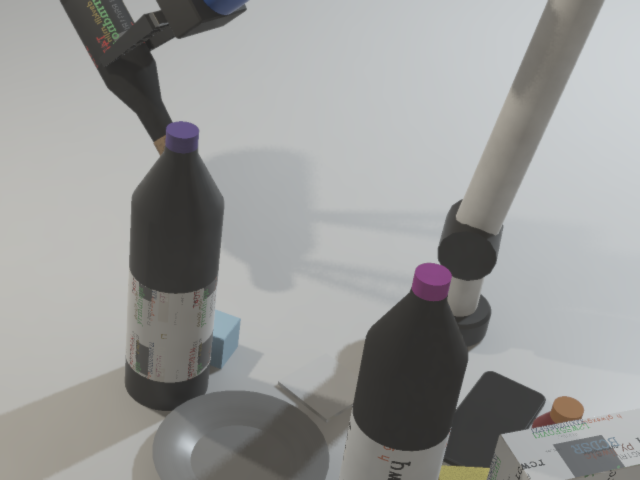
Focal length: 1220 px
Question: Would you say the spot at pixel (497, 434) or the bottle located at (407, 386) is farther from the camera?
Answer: The spot at pixel (497, 434)

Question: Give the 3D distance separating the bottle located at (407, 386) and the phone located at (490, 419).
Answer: 0.33 metres

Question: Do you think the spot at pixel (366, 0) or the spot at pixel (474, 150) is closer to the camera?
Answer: The spot at pixel (474, 150)

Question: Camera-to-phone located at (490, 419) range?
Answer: 1.29 metres

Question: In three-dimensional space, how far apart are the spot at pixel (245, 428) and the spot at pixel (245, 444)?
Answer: 0.02 metres

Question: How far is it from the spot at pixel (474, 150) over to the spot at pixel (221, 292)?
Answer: 0.51 metres

